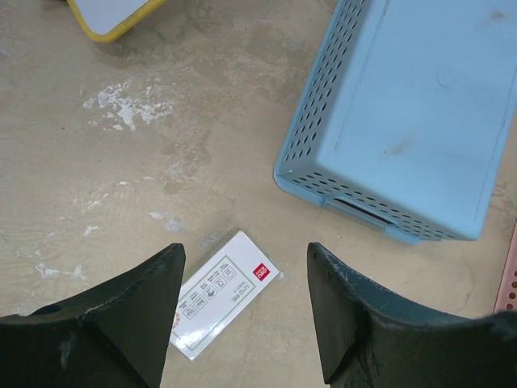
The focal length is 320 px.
- the small white box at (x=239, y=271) offset from fingertips along pointing direction (cm): 6
- side offset from the fingertips to the blue basket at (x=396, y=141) (cm): right 13
- end effector advance needed to reach the blue basket (cm): 14
- the small white box left/right of gripper: left
